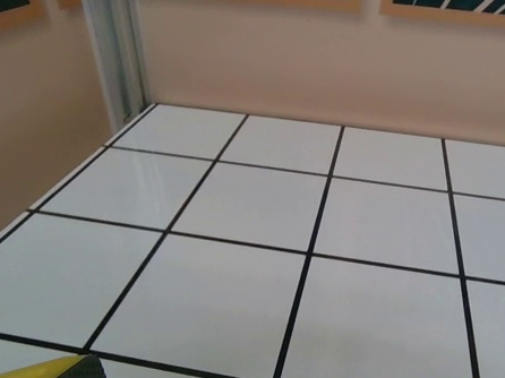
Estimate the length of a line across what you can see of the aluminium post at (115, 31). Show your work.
Actual size ≈ 5.2 cm
Opposite edges: (89, 37), (138, 26)
Size in pixels = sqrt((138 - 89)^2 + (37 - 26)^2) = 50 px
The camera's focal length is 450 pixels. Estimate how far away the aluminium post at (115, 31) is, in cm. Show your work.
Distance from the camera = focal length * actual size / size in pixels = 450 * 5.2 / 50 = 46.8 cm
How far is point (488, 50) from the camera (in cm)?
42.6
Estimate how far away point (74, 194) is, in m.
0.34
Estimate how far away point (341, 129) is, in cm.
45.2
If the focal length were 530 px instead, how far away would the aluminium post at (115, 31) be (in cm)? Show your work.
Distance from the camera = focal length * actual size / size in pixels = 530 * 5.2 / 50 = 55.1 cm
